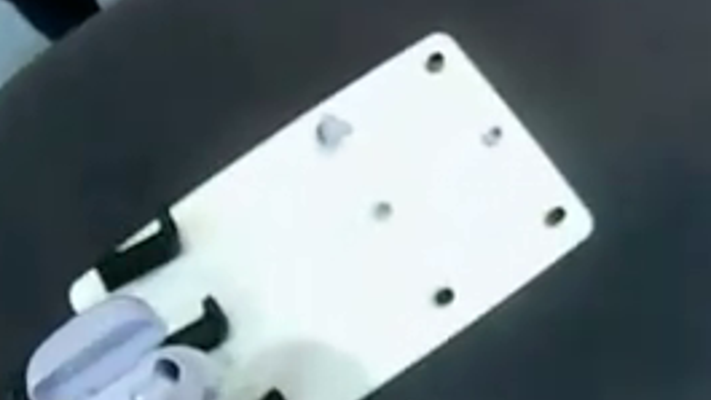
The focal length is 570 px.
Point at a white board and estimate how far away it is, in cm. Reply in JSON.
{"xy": [406, 202], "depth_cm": 32.8}
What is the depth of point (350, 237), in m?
0.32
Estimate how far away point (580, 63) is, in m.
0.35
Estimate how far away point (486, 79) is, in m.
0.35
